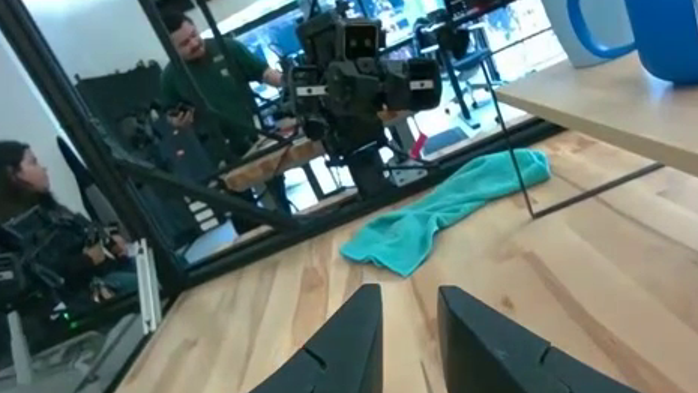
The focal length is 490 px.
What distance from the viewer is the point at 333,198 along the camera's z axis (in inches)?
34.30

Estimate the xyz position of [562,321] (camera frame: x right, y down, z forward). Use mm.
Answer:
(162, 95, 358)

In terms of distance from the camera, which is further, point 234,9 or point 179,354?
point 234,9

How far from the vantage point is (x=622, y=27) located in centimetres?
38.6

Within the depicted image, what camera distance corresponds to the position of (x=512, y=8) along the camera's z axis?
3.96 meters

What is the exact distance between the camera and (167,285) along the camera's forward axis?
801 millimetres

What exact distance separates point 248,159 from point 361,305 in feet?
6.08

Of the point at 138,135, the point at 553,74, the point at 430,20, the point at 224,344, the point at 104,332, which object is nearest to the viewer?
the point at 553,74

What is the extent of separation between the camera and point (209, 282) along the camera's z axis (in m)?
0.80

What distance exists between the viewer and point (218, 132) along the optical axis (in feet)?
7.43

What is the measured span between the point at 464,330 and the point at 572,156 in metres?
0.62

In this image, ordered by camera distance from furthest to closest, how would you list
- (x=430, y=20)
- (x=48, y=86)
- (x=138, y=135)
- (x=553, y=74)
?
(x=430, y=20) > (x=138, y=135) > (x=48, y=86) > (x=553, y=74)

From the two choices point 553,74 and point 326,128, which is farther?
point 326,128

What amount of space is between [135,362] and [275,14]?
153.24 inches

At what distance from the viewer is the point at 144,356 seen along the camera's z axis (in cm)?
63.6

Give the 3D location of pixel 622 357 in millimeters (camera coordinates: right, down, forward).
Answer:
(178, 105, 302)

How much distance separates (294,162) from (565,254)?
1415 millimetres

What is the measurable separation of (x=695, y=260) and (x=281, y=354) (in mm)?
378

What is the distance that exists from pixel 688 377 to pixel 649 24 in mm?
202

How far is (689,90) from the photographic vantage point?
0.26 meters

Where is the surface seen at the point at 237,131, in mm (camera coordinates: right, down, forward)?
(-506, -297, 2291)

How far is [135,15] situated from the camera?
3.66 meters

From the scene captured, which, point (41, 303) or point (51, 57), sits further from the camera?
point (41, 303)
